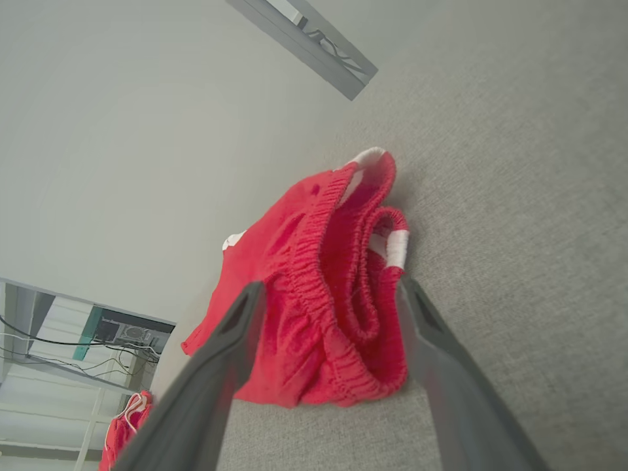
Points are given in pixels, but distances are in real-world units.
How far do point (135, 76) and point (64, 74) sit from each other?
12.1cm

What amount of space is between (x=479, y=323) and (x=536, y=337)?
0.81 inches

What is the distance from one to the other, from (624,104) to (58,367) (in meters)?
1.735

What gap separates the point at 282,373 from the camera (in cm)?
15.4

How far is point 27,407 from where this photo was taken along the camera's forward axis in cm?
171.6

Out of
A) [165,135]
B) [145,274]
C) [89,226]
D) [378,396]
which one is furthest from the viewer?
[145,274]

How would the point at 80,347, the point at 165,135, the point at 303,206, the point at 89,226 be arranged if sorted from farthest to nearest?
1. the point at 80,347
2. the point at 89,226
3. the point at 165,135
4. the point at 303,206

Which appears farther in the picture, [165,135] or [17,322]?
[17,322]

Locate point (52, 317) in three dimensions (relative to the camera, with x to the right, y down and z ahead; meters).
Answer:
(-1.038, 0.326, 1.282)

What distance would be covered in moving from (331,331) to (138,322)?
144.4 centimetres

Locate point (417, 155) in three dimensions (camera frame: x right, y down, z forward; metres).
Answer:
(0.064, -0.050, 0.199)

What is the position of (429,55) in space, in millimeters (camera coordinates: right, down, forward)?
(93, -145, 253)

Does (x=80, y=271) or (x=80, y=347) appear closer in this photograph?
(x=80, y=271)

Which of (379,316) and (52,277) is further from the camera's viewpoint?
(52,277)

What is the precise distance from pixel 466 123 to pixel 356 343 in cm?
13.3

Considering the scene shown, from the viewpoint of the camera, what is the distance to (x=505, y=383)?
0.108 meters

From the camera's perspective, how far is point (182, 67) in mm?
550

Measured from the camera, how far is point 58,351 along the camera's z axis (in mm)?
1236

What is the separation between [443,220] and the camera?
15.7 cm

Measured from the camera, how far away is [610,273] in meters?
0.095

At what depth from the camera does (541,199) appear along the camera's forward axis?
0.122 meters

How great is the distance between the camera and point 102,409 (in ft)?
6.252

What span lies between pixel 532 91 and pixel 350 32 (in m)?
0.454
